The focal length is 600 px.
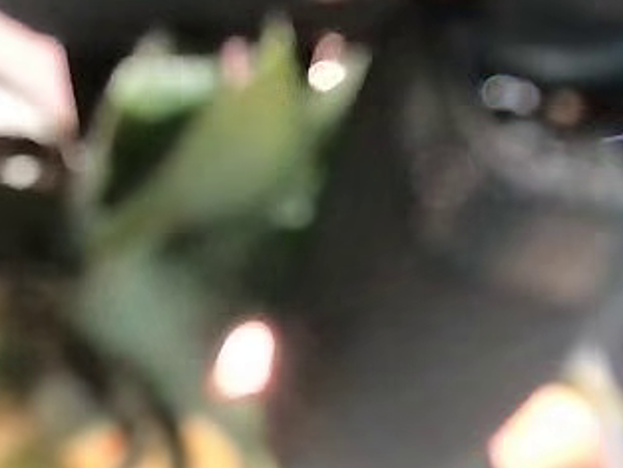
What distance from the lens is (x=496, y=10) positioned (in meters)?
0.055

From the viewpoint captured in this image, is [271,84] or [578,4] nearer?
[578,4]

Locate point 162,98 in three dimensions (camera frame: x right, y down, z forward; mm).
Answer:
(-20, -18, 77)

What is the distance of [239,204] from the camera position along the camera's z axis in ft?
0.268

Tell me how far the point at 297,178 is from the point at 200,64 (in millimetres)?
20

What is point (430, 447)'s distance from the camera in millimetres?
77

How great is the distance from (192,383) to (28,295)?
0.091 feet

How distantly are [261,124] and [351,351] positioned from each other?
0.101 feet

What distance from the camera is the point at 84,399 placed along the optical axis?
0.290 ft

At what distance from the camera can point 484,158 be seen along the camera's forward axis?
49 millimetres

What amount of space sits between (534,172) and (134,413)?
6.6cm

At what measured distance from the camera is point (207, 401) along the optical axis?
8.9 cm

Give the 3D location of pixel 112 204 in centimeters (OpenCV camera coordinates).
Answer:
(-2.9, -0.4, 8.4)

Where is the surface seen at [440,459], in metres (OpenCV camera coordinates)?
(0.016, 0.028, 0.078)

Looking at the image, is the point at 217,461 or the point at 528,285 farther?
the point at 217,461

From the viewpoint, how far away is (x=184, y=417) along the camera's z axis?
0.088 meters

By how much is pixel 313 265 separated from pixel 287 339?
0.043ft

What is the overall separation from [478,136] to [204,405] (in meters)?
0.059

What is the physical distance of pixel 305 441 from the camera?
8.0cm

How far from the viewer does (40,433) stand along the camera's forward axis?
87 mm
